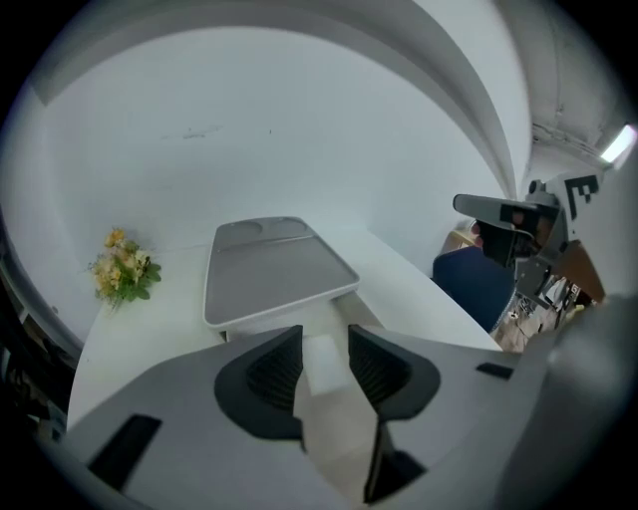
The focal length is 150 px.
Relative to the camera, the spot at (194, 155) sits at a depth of 238 millimetres.
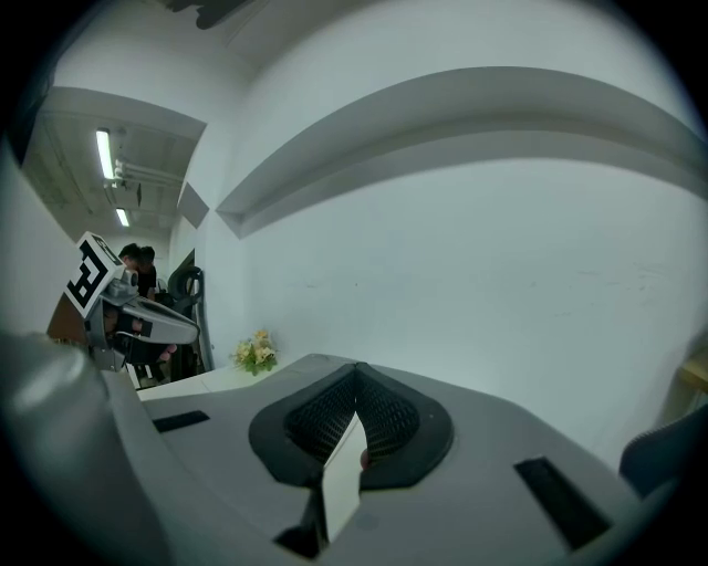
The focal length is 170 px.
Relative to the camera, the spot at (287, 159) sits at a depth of 468 millimetres.
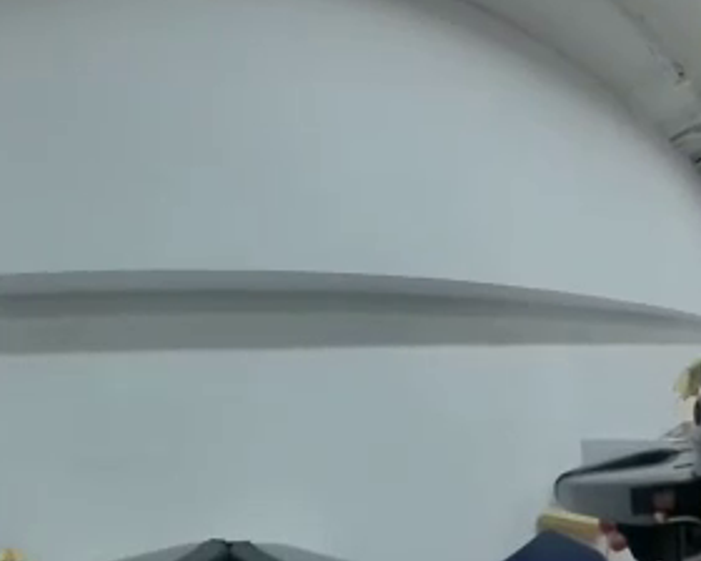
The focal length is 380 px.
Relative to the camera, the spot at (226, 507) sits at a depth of 758 millimetres.
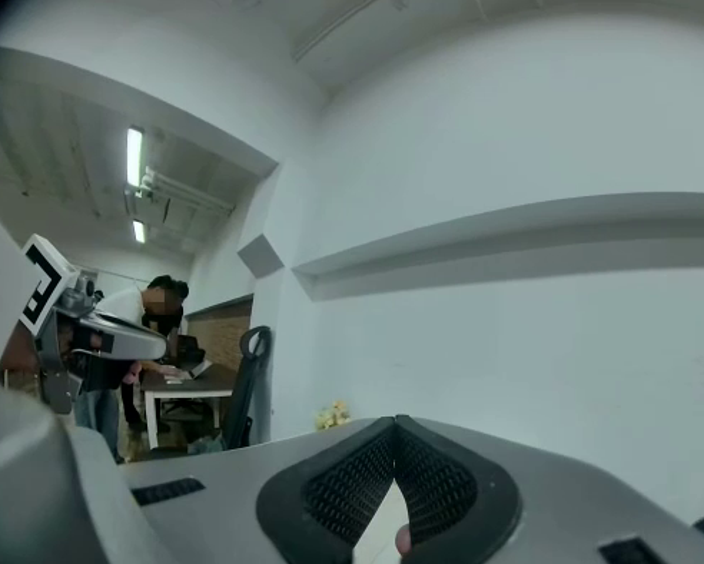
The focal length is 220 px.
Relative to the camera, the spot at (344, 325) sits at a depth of 988 millimetres.
